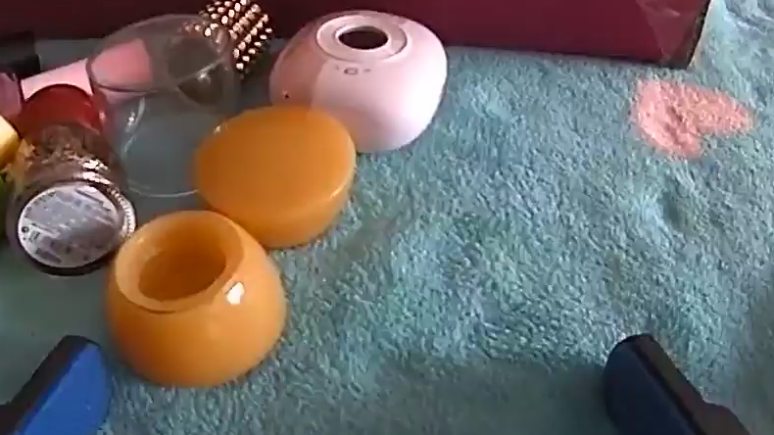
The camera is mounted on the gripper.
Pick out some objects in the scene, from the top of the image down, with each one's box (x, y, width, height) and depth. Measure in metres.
white pink round device: [269, 12, 178, 141], 0.150 m
clear glass cup: [87, 16, 153, 182], 0.134 m
glass spice jar: [6, 84, 130, 191], 0.121 m
orange round lid: [194, 105, 162, 143], 0.131 m

